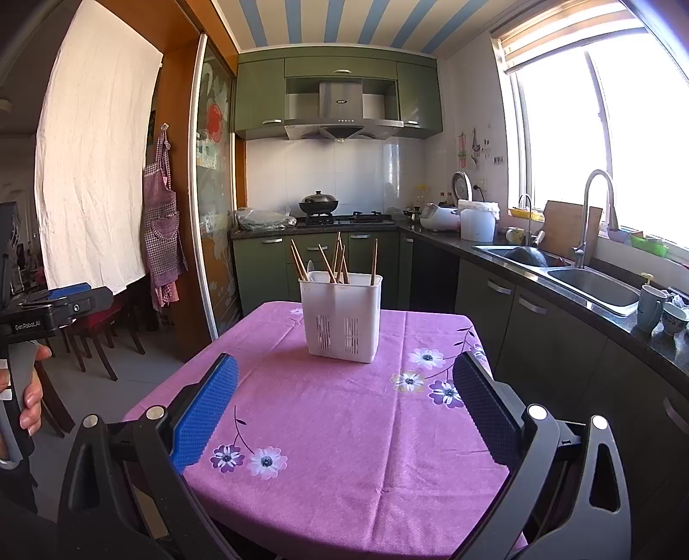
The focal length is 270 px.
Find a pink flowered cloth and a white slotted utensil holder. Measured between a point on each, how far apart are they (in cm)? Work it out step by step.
Pink flowered cloth: pixel (336, 414), depth ≈ 36.0 cm
White slotted utensil holder: pixel (341, 315), depth ≈ 46.0 cm
Offset in the image plane ≈ 13.7 cm
Depth offset = 46.0 − 36.0 = 10.0 cm
Distance = √(offset in the image plane² + depth offset²) = √(13.7² + 10.0²) = 17.0 cm
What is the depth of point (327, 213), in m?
2.085
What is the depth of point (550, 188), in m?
1.125
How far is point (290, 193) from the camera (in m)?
2.288
